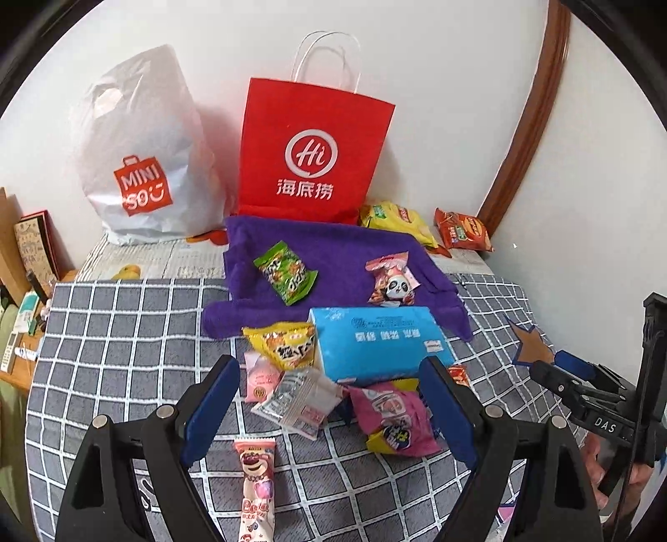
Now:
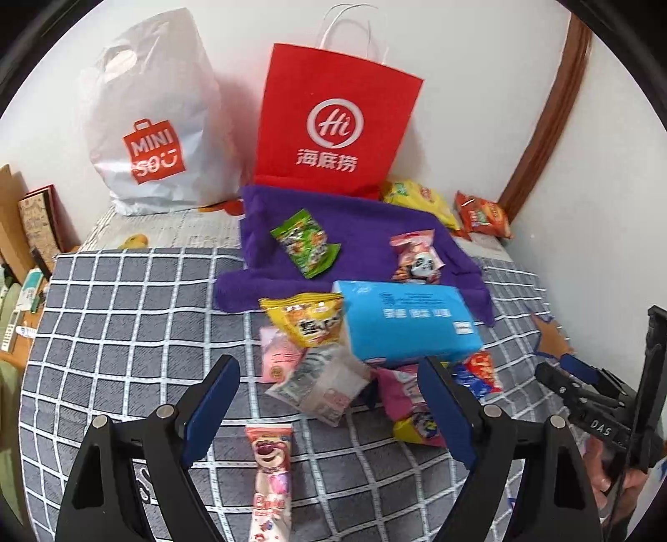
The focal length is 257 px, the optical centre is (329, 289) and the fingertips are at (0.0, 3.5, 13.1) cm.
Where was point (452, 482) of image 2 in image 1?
[429, 489]
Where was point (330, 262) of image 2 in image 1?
[308, 289]
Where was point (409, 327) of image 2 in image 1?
[379, 348]
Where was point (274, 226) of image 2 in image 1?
[257, 256]
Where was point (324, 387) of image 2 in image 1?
[301, 405]
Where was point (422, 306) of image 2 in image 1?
[392, 328]
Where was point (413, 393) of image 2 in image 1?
[382, 409]
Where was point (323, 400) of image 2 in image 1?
[300, 417]
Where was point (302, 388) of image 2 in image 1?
[282, 406]
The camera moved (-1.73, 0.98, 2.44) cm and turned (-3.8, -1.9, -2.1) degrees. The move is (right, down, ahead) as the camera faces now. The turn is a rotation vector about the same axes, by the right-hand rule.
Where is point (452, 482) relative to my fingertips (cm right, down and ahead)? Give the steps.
In image 1: (429, 489)
Lens distortion: too large to triangulate
Depth by eye ≈ 17.4 cm
Right of the camera ≈ 11.9 cm
Down from the camera ≈ 18.6 cm
From the fingertips = (right, down, depth) − fingertips = (11.9, 18.6, 17.4) − (0.0, 3.5, 13.1) = (11.9, 15.1, 4.3) cm
If I closed now, would that point be between the fingertips? no
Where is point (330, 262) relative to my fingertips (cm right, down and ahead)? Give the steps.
In image 1: (308, 289)
Lens distortion: too large to triangulate
Depth by eye ≈ 32.1 cm
Right of the camera = (x − centre x) × depth / focal length = (330 − 329) × 32.1 / 257 = 0.1 cm
Down from the camera = (y − centre y) × depth / focal length = (262 − 289) × 32.1 / 257 = -3.4 cm
From the fingertips = (right, down, depth) − fingertips = (0.1, -3.4, 32.1) − (0.0, 3.5, 13.1) = (0.1, -6.9, 19.0) cm
If I closed now, would that point be between the fingertips? no
